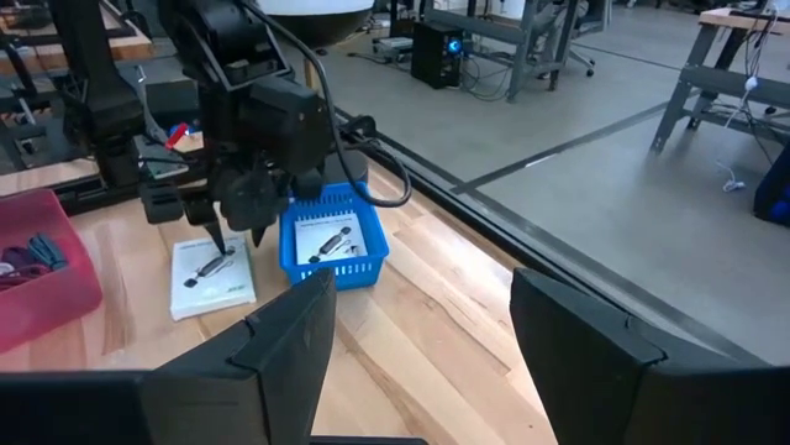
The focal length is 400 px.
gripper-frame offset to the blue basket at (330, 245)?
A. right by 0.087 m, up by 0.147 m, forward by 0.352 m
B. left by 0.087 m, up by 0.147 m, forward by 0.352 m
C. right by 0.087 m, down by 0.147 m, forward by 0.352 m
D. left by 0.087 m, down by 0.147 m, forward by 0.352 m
D. left by 0.087 m, down by 0.147 m, forward by 0.352 m
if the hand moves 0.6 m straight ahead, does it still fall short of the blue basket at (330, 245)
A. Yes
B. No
B. No
